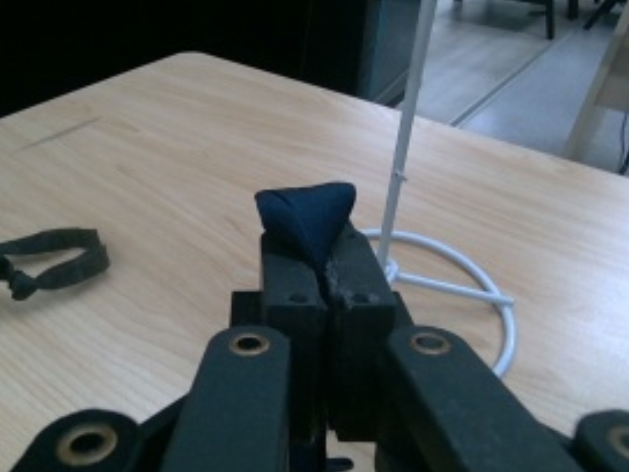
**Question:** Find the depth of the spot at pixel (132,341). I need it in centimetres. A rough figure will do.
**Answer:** 26 centimetres.

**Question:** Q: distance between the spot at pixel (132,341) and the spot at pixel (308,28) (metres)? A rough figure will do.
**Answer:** 1.23 metres.

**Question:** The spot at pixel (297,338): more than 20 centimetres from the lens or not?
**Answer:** No.

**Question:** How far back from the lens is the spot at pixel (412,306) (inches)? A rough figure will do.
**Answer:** 12 inches.

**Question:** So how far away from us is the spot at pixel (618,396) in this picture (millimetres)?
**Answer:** 262 millimetres.

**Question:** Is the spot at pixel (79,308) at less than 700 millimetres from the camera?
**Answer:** Yes.

